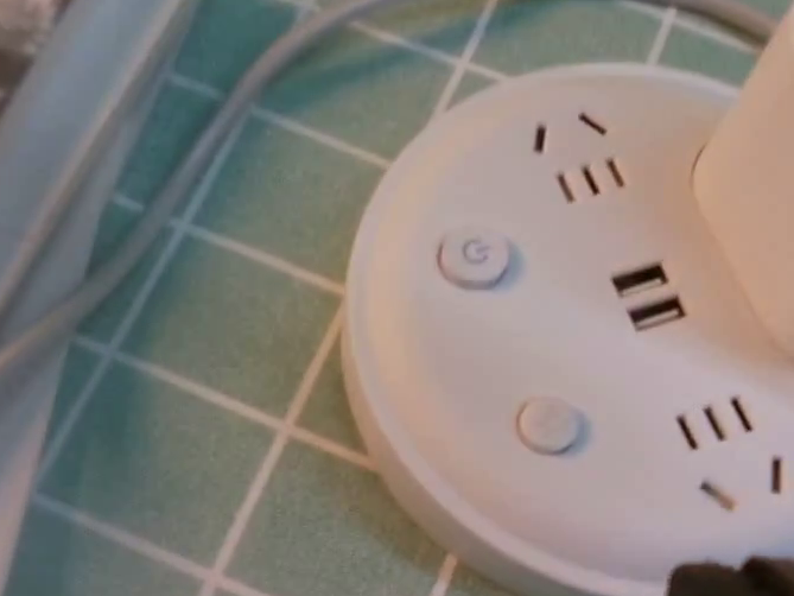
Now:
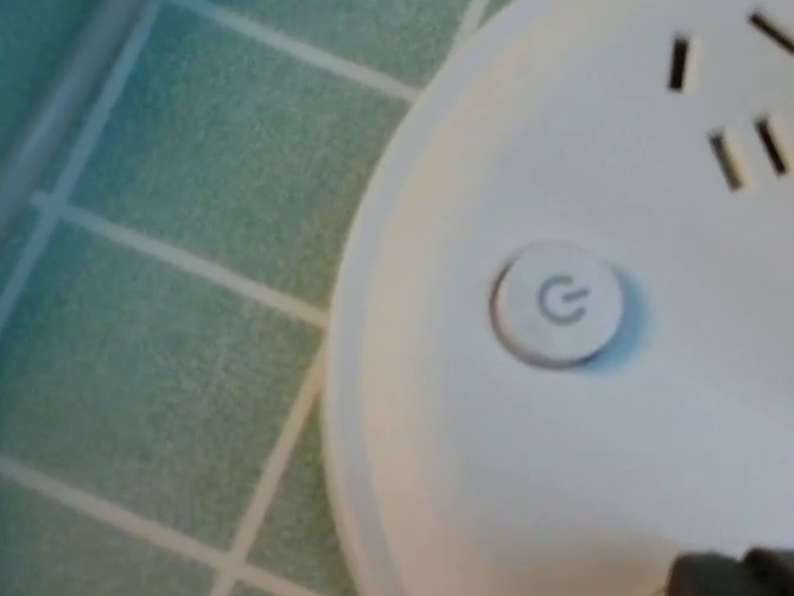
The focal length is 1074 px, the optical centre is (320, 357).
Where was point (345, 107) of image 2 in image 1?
[356, 174]
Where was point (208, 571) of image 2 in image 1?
[272, 430]
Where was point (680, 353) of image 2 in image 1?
[540, 281]
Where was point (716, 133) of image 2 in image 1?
[560, 173]
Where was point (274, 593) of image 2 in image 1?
[312, 444]
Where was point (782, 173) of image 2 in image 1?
[596, 194]
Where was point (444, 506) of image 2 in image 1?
[412, 357]
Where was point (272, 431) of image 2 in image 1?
[311, 353]
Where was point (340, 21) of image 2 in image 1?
[353, 127]
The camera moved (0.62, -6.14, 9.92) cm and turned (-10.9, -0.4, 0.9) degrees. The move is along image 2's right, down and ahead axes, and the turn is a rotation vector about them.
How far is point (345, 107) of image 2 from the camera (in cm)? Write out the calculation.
Match in image 1: (356, 174)
Lens distortion: small
With the camera's turn undone = (356, 174) rotated by (10.9, 0.4, -0.9) degrees = (361, -47)
Disparity in y = -47 - 107 = -154 px
Pixels from centre = -47 - 357 = -404 px
Depth = (focal length * move down - pixels from centre * move ahead) / disparity = (1074 * (-6.14) - (-404) * 9.92) / (-154) = (-6594.36 - (-4007.68)) / (-154) = -2586.68 / (-154) = 16.8 cm
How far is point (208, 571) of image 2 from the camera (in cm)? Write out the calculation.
Match in image 1: (272, 430)
Lens distortion: small
With the camera's turn undone = (272, 430) rotated by (10.9, 0.4, -0.9) degrees = (279, 226)
Disparity in y = 226 - 571 = -345 px
Pixels from centre = 226 - 357 = -131 px
Depth = (focal length * move down - pixels from centre * move ahead) / disparity = (1074 * (-6.14) - (-131) * 9.92) / (-345) = (-6594.36 - (-1299.52)) / (-345) = -5294.84 / (-345) = 15.3 cm
